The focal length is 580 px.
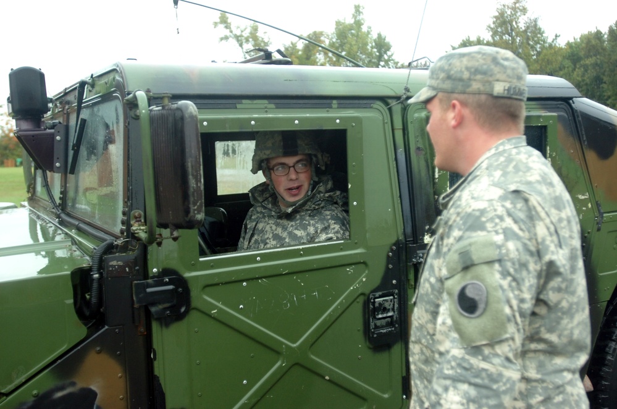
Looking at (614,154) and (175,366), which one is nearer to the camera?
(175,366)

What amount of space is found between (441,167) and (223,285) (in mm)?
1040

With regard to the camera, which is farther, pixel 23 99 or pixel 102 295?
pixel 23 99

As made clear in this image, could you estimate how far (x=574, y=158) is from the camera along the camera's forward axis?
293cm

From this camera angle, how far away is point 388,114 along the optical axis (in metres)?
2.54

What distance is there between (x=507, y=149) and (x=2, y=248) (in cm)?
197

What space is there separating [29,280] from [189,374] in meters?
0.65

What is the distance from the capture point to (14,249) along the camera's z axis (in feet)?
7.52

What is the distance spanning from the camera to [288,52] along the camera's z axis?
43.1 ft

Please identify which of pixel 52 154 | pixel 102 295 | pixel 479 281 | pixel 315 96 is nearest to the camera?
pixel 479 281

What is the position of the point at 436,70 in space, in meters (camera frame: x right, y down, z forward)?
(0.31, -0.33, 1.41)

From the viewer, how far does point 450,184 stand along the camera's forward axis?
8.78 feet

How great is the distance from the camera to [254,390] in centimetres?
227

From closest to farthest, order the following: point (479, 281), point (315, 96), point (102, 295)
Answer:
point (479, 281) → point (102, 295) → point (315, 96)

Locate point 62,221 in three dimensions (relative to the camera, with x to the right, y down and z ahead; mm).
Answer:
(-1245, 86, 2916)

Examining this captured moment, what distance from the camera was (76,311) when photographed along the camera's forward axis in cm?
201

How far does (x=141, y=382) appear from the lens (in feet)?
6.88

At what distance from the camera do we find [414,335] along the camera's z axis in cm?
152

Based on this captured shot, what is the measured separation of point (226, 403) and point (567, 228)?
1.46 meters

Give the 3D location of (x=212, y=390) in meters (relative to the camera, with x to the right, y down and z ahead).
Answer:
(-0.36, 0.70, 2.18)

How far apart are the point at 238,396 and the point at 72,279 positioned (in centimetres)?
77

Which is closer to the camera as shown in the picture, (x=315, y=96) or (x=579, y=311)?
(x=579, y=311)

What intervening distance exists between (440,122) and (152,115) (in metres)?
0.83
